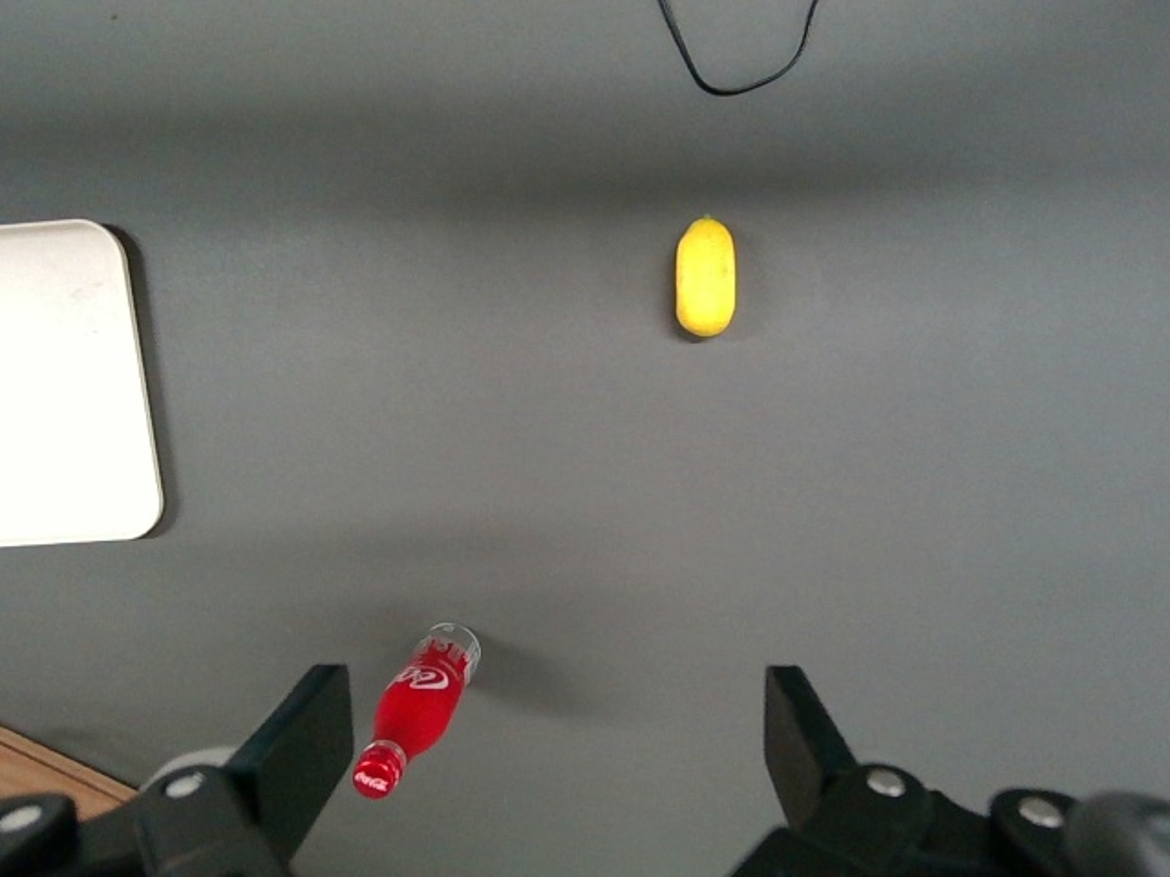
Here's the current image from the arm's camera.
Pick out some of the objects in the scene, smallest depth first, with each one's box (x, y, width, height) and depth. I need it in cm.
red coca-cola bottle: [353, 623, 128, 175], 48.5 cm
yellow oblong object: [676, 217, 61, 121], 50.4 cm

